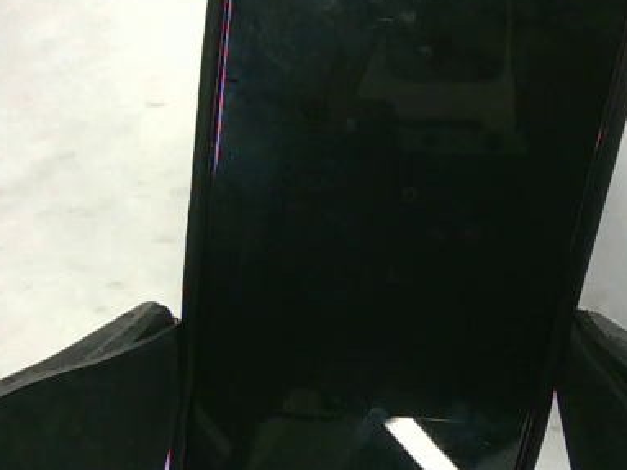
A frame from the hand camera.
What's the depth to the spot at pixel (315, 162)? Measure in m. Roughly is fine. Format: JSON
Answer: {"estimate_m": 0.13}
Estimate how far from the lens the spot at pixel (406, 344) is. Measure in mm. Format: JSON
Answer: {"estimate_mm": 134}
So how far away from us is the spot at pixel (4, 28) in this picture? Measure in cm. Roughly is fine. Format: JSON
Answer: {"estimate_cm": 23}
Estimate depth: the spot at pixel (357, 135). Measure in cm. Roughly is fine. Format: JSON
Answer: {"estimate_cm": 13}
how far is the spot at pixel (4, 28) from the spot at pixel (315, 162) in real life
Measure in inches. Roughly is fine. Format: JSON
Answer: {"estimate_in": 6}
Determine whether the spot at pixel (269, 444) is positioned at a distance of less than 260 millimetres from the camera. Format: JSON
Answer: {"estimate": true}
